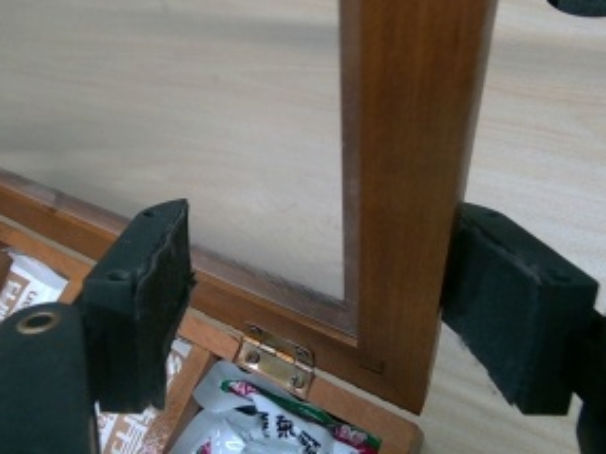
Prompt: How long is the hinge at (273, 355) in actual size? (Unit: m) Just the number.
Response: 0.024

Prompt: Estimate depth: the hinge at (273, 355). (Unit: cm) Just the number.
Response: 13.7

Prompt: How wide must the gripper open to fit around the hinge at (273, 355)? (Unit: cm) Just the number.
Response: 1.2

